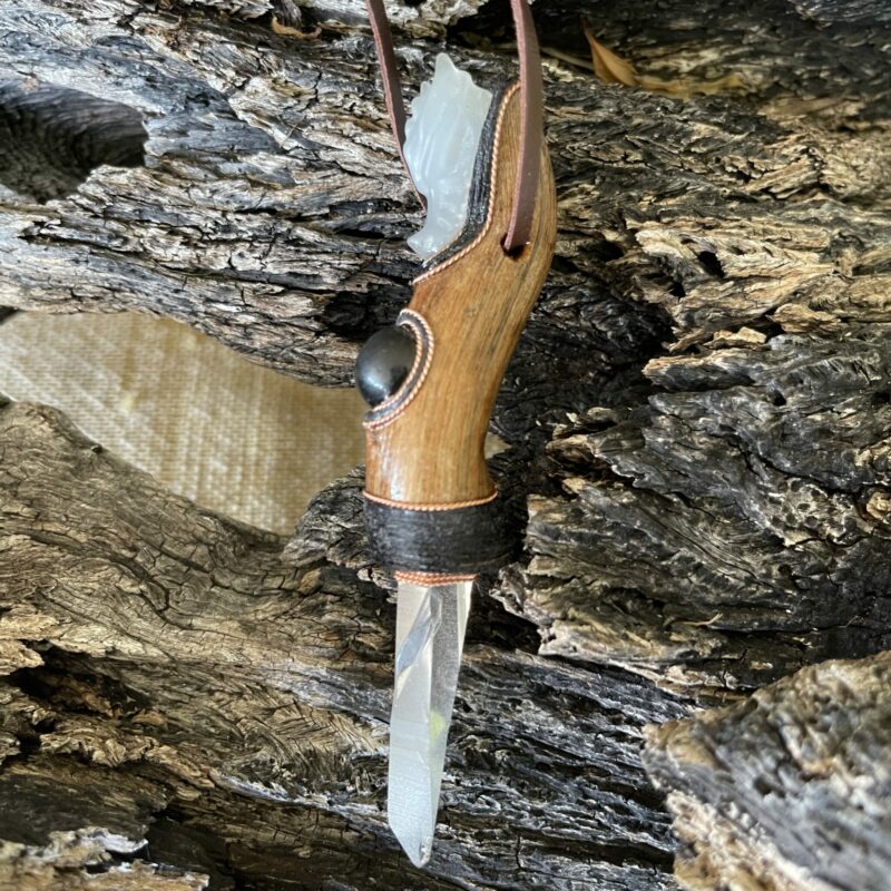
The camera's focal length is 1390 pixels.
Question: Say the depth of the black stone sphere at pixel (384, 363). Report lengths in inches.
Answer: 7.5 inches.

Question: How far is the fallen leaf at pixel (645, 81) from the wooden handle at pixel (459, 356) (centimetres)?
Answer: 9.1 centimetres.

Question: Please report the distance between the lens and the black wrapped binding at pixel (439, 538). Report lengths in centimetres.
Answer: 19.3 centimetres.

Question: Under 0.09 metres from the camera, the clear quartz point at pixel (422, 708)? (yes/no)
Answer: No.

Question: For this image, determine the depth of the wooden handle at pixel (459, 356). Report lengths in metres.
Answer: 0.193 metres.

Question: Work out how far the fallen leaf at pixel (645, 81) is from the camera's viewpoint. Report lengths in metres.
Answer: 0.256 metres.

